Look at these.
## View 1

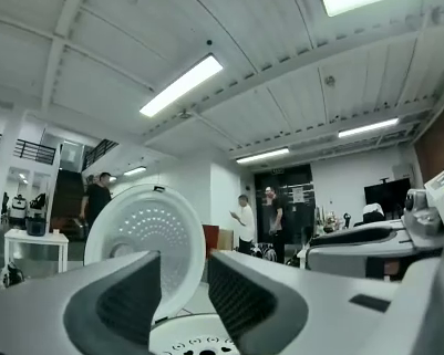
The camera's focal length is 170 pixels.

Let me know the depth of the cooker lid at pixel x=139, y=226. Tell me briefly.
The cooker lid at pixel x=139, y=226 sits about 0.27m away.

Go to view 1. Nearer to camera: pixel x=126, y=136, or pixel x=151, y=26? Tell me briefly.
It looks like pixel x=151, y=26 is nearer.

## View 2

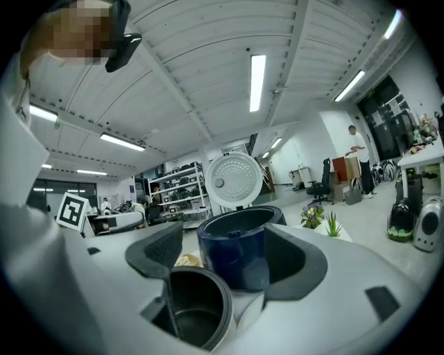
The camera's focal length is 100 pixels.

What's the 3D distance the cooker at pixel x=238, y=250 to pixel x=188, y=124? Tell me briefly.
About 2.86m apart.

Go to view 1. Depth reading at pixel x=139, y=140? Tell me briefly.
Close to 3.11m.

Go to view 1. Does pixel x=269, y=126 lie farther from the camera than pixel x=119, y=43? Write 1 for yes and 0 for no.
1

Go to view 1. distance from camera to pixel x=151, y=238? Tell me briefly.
It's 0.29m away.

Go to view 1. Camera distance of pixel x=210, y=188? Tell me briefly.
3.53m.

